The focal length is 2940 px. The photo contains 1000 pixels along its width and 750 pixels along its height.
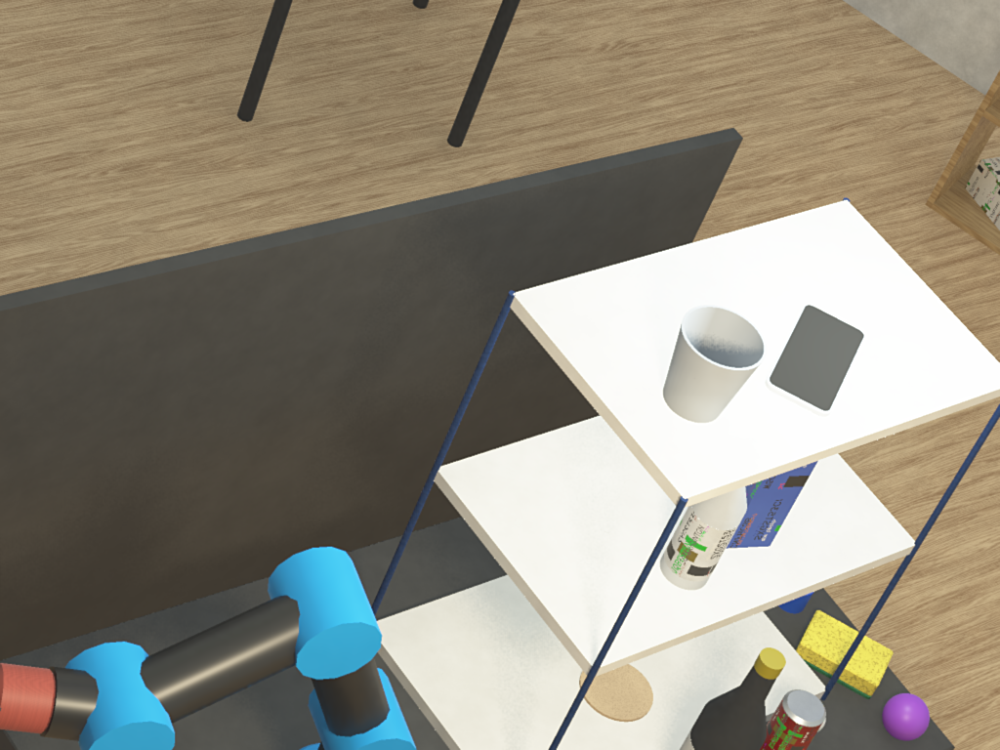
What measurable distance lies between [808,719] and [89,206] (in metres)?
1.84

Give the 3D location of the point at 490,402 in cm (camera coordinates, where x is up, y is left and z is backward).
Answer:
(-3.6, 1.2, -376.0)

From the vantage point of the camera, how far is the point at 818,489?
337.7 centimetres

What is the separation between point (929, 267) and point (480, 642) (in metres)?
2.12

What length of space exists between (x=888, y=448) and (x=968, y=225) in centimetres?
67.4

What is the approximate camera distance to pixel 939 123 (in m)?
5.65

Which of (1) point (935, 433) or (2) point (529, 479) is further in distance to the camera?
(1) point (935, 433)

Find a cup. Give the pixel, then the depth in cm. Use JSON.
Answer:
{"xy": [711, 361], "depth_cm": 290.4}

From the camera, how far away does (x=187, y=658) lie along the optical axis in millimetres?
2852

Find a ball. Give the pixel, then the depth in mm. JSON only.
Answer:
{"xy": [905, 717], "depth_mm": 3506}

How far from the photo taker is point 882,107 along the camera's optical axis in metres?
5.62

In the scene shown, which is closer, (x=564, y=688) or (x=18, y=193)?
(x=564, y=688)

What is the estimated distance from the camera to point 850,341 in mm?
3133

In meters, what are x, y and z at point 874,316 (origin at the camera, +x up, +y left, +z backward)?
(0.063, -0.407, -3.189)

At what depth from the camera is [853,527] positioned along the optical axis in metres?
3.35

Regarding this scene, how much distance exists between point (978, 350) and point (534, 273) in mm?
621

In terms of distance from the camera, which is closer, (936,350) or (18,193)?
(936,350)

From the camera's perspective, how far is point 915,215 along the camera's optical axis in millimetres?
5410

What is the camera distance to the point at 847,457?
4.87 meters
